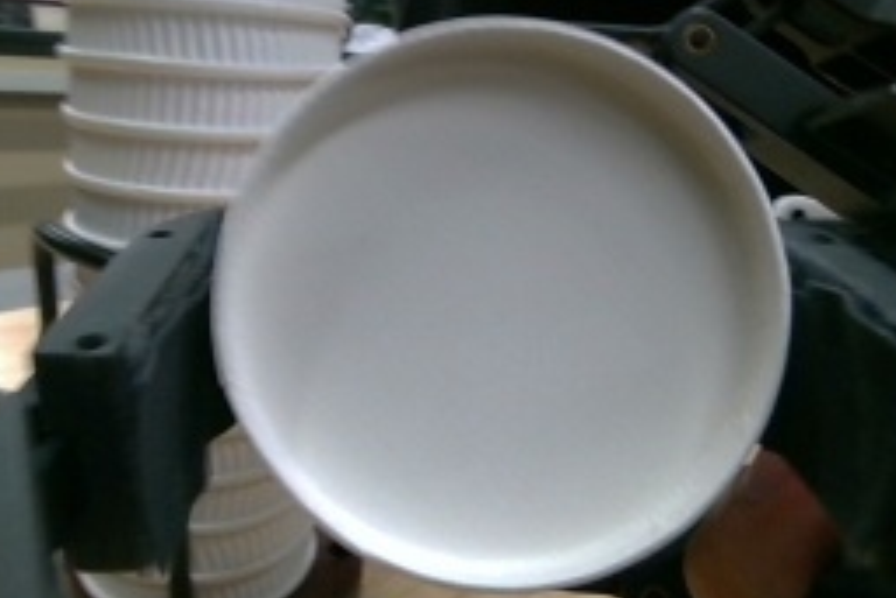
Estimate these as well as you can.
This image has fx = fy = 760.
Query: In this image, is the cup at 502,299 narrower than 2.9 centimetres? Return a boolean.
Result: false
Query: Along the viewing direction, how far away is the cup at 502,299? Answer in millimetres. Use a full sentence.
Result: The cup at 502,299 has a depth from the camera of 88 millimetres.
